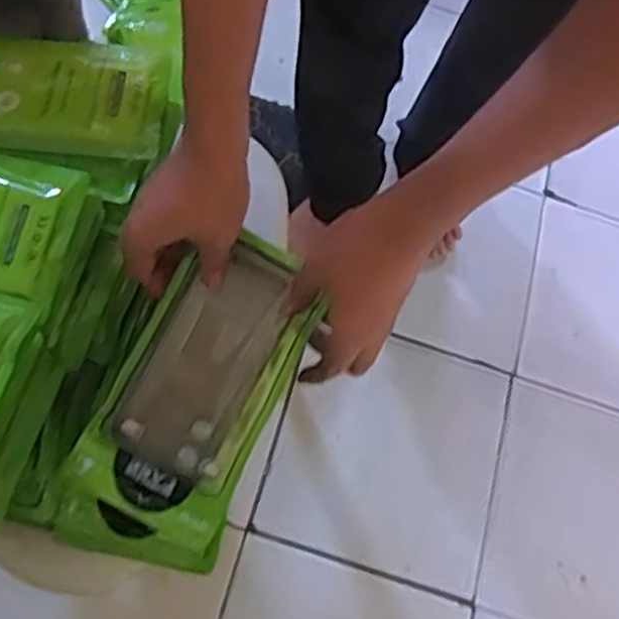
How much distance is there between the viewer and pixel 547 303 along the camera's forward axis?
1222mm

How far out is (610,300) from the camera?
4.041 feet

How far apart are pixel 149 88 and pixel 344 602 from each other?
0.73 meters

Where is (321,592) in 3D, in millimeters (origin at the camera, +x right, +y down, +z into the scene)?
(15, 345, 1100)

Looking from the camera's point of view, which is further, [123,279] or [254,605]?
[254,605]

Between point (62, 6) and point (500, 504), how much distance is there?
2.763 ft

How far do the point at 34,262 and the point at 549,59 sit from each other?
14.45 inches

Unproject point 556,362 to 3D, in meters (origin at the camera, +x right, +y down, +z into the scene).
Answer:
(0.360, 0.070, 1.203)

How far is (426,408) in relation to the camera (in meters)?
1.19

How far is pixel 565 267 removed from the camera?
1236 mm

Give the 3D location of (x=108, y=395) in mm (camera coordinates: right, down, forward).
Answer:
(-143, 57, 597)

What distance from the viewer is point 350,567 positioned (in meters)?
1.11

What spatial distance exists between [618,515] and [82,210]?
0.89 m

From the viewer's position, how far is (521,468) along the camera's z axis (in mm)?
1159

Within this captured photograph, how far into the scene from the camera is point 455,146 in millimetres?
434

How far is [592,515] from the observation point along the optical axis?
1.15m

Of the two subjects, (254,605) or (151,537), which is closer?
(151,537)

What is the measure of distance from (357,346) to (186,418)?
13.7cm

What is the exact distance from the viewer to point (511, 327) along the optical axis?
121.2 cm

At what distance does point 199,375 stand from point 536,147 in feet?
0.94
